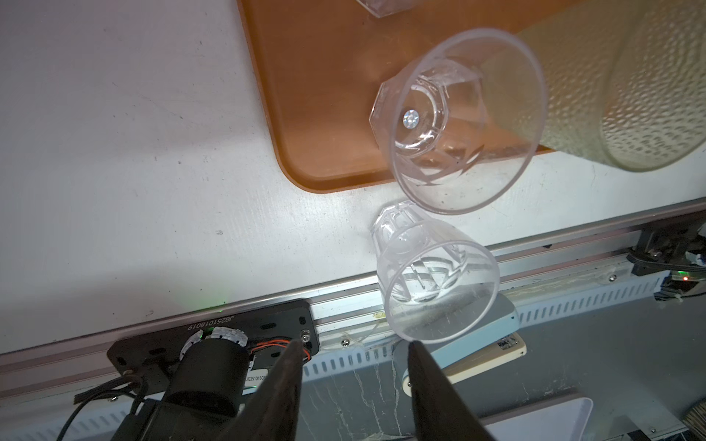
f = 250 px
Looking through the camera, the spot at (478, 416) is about 40 cm away.
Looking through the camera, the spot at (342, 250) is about 25 cm away.
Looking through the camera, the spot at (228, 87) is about 18 cm away.
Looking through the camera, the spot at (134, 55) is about 16 cm away.
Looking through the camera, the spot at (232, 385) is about 23 cm away.
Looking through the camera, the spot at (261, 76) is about 17 cm away.
